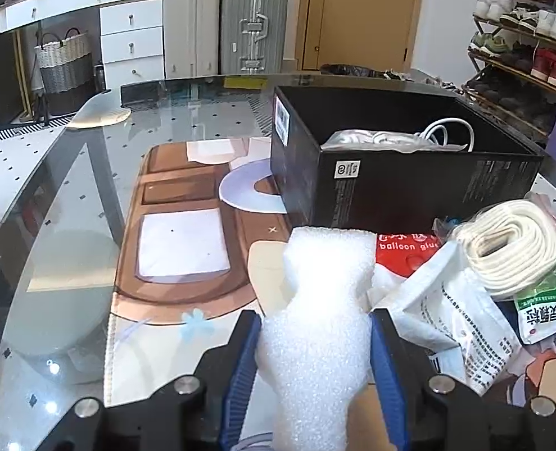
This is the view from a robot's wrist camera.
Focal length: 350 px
more distant of the point at (357, 446) / the point at (286, 400):
The point at (357, 446).
printed anime mat (x, y):
(183, 261)
pixel of the black box:
(402, 177)
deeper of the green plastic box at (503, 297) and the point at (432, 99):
Can't see any green plastic box.
green-labelled packet pixel:
(551, 306)
